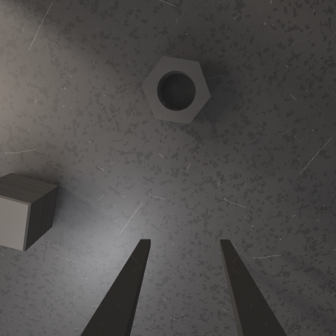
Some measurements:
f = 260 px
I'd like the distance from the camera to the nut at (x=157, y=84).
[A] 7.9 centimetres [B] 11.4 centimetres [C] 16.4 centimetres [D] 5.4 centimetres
[C] 16.4 centimetres
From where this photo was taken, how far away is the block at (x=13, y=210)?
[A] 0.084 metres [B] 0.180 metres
[B] 0.180 metres
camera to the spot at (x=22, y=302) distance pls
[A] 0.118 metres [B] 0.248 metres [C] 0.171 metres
[B] 0.248 metres
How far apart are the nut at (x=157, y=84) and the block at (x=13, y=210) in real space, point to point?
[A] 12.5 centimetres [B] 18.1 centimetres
[A] 12.5 centimetres
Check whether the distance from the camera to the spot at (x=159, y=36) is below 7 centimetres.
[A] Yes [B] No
[B] No
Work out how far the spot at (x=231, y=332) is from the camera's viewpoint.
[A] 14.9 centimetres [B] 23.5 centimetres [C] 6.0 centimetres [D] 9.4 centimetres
[B] 23.5 centimetres
